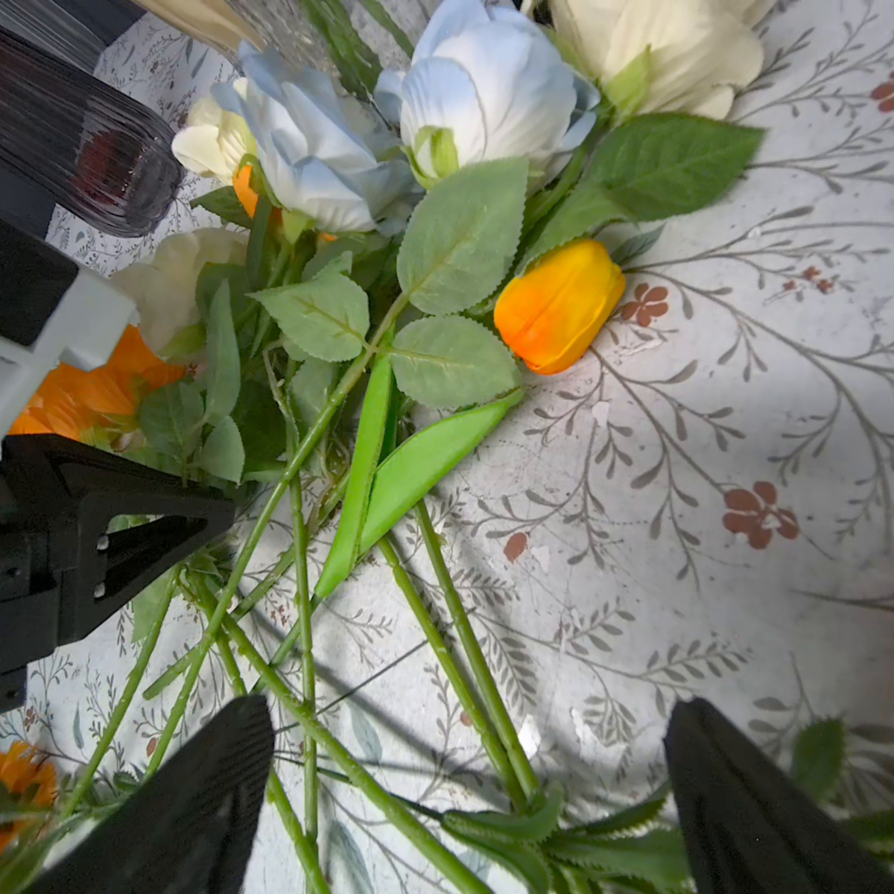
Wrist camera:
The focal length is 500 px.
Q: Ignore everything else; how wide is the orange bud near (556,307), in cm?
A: I'd put it at 3.1 cm.
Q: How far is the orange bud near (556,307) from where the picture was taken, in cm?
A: I'd say 16.6 cm.
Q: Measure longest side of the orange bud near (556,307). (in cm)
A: I'd guess 4.4 cm.
